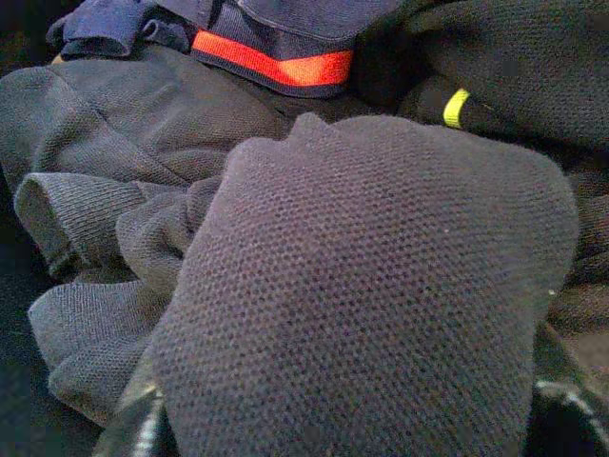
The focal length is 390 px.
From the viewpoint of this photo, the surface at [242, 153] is seven centimetres away.
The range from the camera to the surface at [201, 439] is five centimetres.
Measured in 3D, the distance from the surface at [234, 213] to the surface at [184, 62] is thirteen centimetres.
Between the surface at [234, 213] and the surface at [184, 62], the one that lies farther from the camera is the surface at [184, 62].
